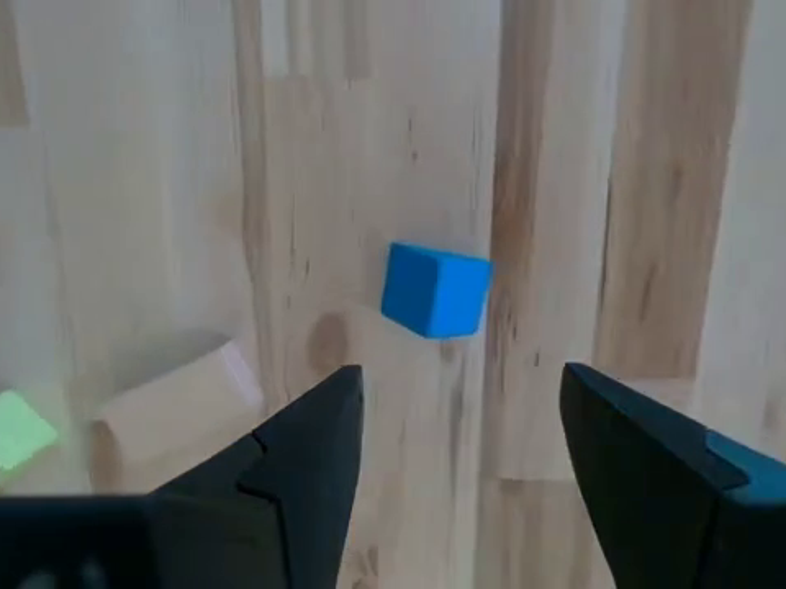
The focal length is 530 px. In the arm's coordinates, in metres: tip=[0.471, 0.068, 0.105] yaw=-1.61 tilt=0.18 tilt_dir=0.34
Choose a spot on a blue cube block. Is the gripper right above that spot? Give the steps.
Blue cube block: pixel (434, 292)
Going straight down, the gripper lands at: (462, 298)
Offset right in the image ≈ -0.010 m
Offset up in the image ≈ 0.004 m
Image right, in the arm's axes = (cos(yaw), sin(yaw)) = (cos(-1.61), sin(-1.61)) = (-0.039, -0.999)
Image up, in the arm's axes = (-sin(yaw), cos(yaw)) = (0.999, -0.039)
Move = offset right × image right + offset up × image up = -0.010 × (-0.039, -0.999) + 0.004 × (0.999, -0.039) = (0.004, 0.010) m
Goal = tip + move = (0.471, 0.068) + (0.004, 0.010) = (0.475, 0.078) m
Distance to move = √(0.004² + 0.010²) = 0.011 m
Lined up (within 0.02 m)? 0.011 < 0.02, so yes
